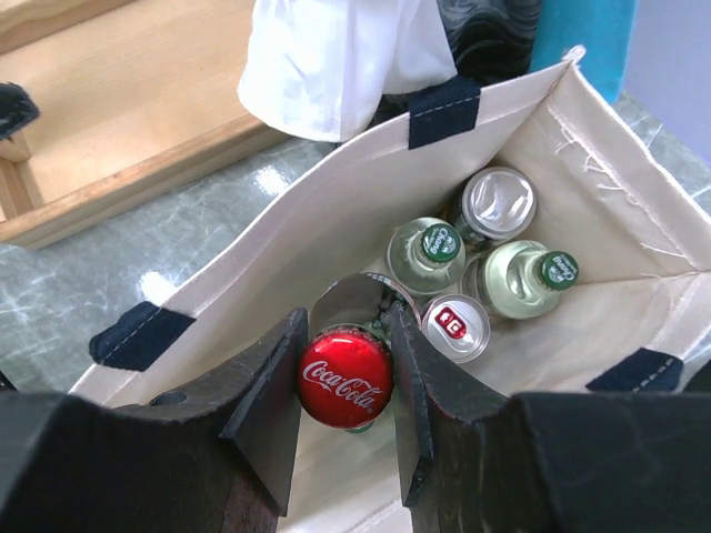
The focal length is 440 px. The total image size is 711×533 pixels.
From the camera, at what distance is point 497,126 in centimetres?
25.1

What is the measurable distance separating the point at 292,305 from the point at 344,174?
0.600ft

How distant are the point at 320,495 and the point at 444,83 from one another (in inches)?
10.14

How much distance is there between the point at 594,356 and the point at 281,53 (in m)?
0.239

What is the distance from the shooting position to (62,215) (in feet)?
1.367

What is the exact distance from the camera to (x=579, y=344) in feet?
0.948

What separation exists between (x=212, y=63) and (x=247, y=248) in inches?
14.29

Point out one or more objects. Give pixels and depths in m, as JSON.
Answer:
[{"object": "red cap", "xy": [346, 379], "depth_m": 0.118}]

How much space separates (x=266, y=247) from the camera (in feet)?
0.751

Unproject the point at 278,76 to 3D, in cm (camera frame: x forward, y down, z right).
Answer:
(21.0, -9.1, -4.1)

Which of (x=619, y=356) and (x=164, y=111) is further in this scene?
(x=164, y=111)

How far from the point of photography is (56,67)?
0.479 meters

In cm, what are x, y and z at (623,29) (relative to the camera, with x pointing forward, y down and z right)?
(21.9, -11.9, 13.2)

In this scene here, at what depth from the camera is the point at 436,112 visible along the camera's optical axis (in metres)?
0.216

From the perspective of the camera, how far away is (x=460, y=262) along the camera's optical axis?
34.0cm

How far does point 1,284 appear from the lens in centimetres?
45.3

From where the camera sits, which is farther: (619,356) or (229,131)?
(229,131)

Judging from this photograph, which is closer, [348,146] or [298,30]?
[298,30]
